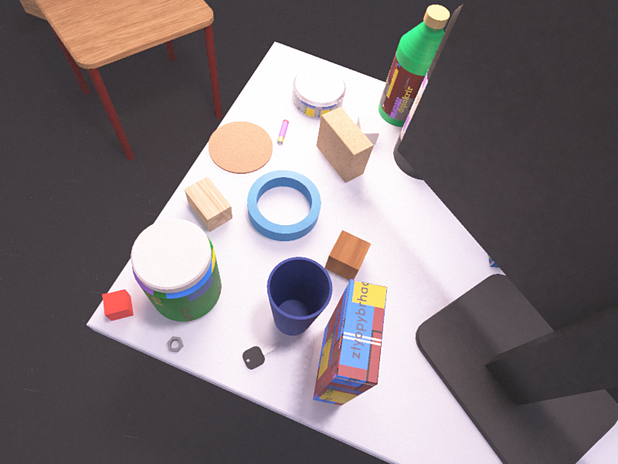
Operator: How much is the distance from the point at (289, 63) to the key at (258, 355)? (Unit: cm) Digits only.
Robot: 49.4
Operator: How much is the distance from the bottle at (412, 66) to the box at (351, 344)? (Unit: cm) Digits only.
Robot: 41.7
Operator: How much is the distance from the nut at (171, 341) to the point at (614, 28)? (Unit: cm) Digits only.
Robot: 49.8
Operator: How much is the distance from the point at (596, 290) to the point at (520, 445)? (Unit: cm) Digits only.
Robot: 22.7
Operator: How much is the distance from the point at (334, 359) to the point at (608, 354)? (Unit: cm) Digits only.
Robot: 22.8
Operator: How far away from the viewer does the bottle at (412, 66) sit? (Unit: cm) Digits only.
Robot: 60.2
Operator: Which is nearer in depth, the point at (334, 359) or the point at (520, 445)?
Robot: point at (334, 359)
Operator: closer one? the nut at (171, 341) / the point at (596, 290)
Robot: point at (596, 290)
